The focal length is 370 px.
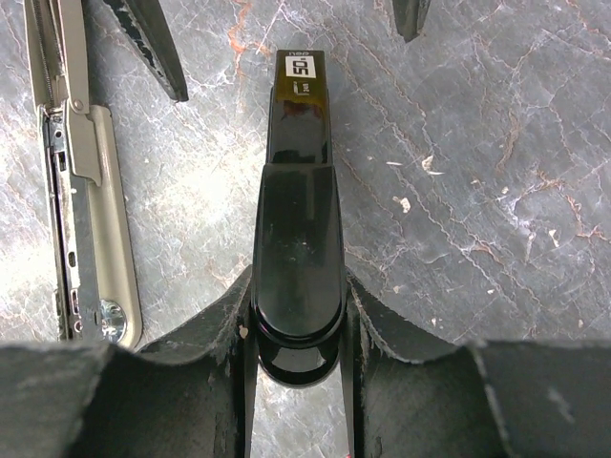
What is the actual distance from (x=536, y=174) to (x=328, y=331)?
155 millimetres

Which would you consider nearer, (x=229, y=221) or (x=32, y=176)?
(x=229, y=221)

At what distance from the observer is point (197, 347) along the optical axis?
75 millimetres

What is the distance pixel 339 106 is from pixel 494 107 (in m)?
0.082

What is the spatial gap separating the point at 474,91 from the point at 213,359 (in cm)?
19.3

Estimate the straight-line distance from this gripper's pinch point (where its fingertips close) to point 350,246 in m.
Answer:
0.064

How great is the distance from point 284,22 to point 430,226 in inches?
5.64

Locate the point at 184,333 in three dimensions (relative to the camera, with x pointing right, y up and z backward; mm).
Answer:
(-27, -24, -84)

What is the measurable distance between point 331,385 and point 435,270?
0.280ft

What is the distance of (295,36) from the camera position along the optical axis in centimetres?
21.3

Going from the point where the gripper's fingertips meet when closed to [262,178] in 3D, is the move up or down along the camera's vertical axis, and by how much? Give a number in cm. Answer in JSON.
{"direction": "up", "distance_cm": 3.5}

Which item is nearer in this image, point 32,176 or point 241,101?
point 241,101

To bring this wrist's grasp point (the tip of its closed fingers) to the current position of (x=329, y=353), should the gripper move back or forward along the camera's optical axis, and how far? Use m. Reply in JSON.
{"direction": "back", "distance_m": 0.040}

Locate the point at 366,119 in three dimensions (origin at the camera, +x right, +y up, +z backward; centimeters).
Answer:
(3.4, 6.1, -20.6)

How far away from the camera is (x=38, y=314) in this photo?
23.9 cm

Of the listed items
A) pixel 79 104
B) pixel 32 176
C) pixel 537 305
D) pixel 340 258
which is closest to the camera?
pixel 340 258

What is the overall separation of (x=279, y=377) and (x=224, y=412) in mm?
39

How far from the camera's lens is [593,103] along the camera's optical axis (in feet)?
0.614

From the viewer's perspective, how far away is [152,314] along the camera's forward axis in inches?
8.90

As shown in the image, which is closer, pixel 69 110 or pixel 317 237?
pixel 317 237

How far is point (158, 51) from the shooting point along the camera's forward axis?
0.380 ft

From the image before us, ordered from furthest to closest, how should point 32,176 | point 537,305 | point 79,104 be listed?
1. point 32,176
2. point 79,104
3. point 537,305

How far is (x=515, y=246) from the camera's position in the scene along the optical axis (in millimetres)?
192

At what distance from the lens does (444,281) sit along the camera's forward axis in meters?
0.198

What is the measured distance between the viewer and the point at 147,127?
22.8 centimetres

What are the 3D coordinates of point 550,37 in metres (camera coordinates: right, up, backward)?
(0.127, 0.099, -0.191)

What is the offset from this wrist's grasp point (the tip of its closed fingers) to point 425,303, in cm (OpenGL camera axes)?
(6.7, -2.2, -5.0)
